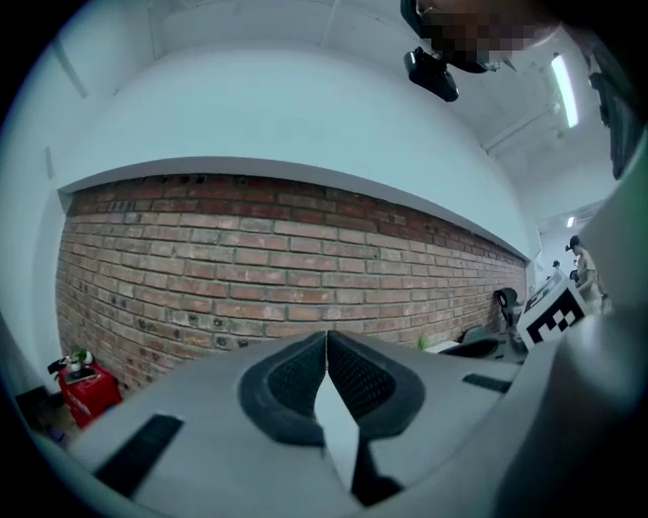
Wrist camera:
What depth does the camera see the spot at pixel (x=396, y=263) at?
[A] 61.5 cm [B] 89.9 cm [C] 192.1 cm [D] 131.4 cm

A

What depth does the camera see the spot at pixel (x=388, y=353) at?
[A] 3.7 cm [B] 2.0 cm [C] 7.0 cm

C

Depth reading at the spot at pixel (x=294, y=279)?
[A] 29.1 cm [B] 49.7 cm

B

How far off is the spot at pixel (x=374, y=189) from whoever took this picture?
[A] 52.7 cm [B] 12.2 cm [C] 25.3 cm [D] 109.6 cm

A

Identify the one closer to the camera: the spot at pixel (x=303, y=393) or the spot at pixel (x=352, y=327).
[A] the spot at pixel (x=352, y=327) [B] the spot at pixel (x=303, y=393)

B

